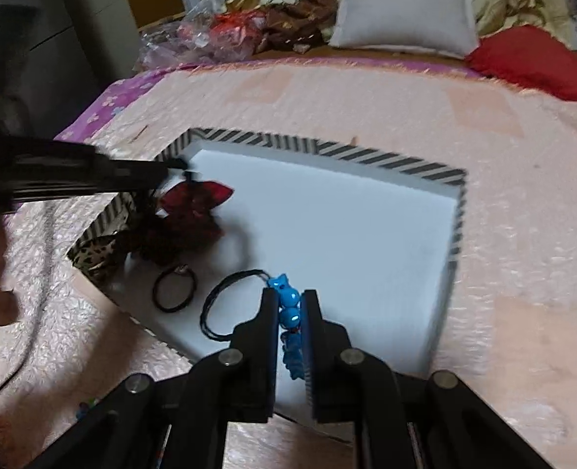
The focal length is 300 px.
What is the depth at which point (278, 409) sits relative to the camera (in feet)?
0.56

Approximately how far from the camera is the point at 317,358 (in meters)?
0.08

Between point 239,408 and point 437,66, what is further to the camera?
point 437,66

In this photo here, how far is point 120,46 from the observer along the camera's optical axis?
1.23m

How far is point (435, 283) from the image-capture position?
0.20 meters

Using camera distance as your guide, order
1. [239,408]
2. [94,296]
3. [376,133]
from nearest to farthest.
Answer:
[239,408] < [94,296] < [376,133]

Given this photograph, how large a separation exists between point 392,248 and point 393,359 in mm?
90

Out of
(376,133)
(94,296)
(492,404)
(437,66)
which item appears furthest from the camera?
(437,66)

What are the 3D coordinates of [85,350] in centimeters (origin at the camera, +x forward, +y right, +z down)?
(21.8, -18.6, 11.0)

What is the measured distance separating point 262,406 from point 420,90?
474 millimetres

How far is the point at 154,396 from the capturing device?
0.207 ft

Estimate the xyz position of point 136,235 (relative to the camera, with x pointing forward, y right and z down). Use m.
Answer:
(0.262, -0.144, 0.002)

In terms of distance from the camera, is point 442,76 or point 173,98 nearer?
point 442,76

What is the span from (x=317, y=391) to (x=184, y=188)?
0.929 ft

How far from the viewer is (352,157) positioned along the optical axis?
27.7 cm

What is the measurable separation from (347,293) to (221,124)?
1.088 feet

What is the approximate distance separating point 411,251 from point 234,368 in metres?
0.19

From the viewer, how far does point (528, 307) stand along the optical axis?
17.3 centimetres

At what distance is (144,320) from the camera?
0.755 ft

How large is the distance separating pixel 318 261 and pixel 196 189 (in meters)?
0.15

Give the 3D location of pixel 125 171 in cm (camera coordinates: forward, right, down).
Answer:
(14.9, -9.2, -3.4)

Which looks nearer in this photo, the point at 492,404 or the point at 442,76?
the point at 492,404

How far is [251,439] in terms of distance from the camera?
161 mm
